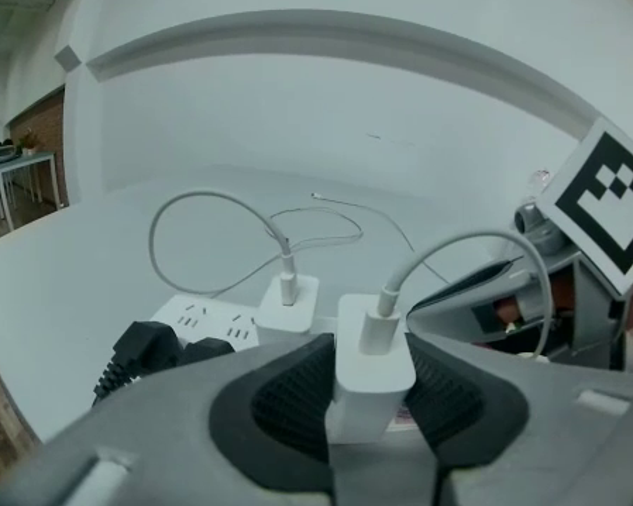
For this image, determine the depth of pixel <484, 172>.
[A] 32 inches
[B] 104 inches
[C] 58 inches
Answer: [A]
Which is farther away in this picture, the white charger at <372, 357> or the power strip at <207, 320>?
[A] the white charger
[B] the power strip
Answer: [B]
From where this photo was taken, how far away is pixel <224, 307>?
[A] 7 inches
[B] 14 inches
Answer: [A]
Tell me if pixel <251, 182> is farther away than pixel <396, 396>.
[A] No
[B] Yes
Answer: [B]
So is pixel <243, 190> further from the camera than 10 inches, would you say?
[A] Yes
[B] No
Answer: [A]
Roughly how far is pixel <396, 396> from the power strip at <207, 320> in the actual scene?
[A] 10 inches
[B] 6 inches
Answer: [B]
